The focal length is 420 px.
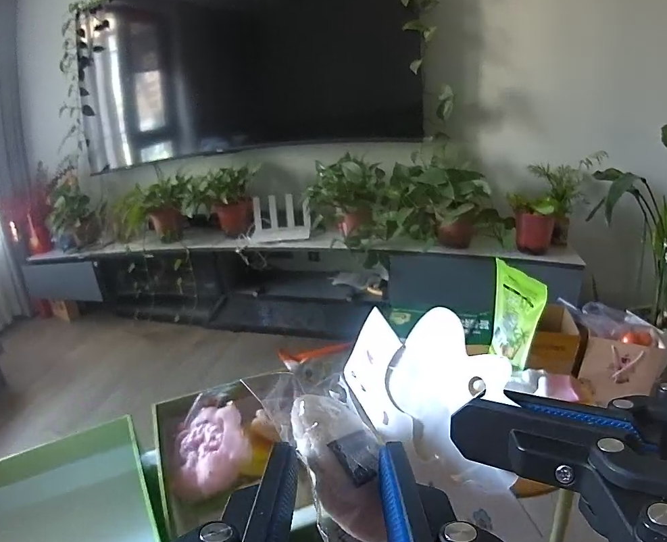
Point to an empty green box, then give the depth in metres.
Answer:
(25,527), 0.285 metres

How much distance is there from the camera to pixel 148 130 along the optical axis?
1.732 m

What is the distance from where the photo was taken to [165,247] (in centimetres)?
167.2

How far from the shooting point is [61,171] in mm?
1943

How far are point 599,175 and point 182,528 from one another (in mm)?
1585

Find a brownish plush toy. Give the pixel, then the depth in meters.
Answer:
(336, 459), 0.108 meters

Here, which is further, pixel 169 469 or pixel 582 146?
pixel 582 146

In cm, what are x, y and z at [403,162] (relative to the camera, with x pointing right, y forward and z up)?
(25.9, 152.3, 41.4)

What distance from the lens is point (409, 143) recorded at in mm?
1488

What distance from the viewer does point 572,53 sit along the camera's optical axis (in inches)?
48.10

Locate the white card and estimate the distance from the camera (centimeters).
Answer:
(439, 350), 13.1 centimeters

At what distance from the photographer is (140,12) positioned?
153.3 centimetres

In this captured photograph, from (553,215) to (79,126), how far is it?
220.7 centimetres

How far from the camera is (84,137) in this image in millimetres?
1835

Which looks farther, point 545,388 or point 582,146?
point 582,146

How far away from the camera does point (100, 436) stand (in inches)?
14.06

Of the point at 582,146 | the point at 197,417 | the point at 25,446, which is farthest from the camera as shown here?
the point at 582,146

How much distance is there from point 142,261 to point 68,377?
61.1 cm

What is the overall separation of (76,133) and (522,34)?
2.113 m

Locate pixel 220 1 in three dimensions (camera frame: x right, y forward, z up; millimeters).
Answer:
(-456, 1422, 1138)
